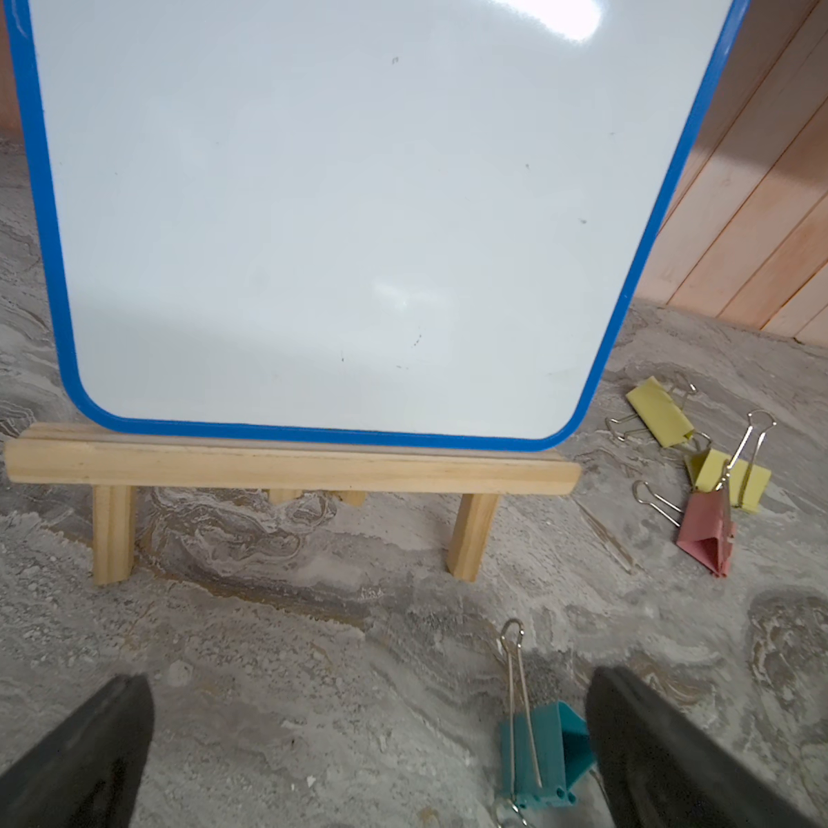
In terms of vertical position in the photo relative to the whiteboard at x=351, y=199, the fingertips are further down.
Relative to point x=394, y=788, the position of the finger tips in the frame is higher.
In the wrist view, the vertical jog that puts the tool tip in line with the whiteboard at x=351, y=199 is 8.1 cm up.
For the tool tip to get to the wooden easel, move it 10.5 cm to the left, 0.8 cm up and 7.5 cm forward.
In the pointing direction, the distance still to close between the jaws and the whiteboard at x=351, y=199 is 10.0 cm.
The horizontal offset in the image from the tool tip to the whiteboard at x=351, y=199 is 0.6 cm to the left.
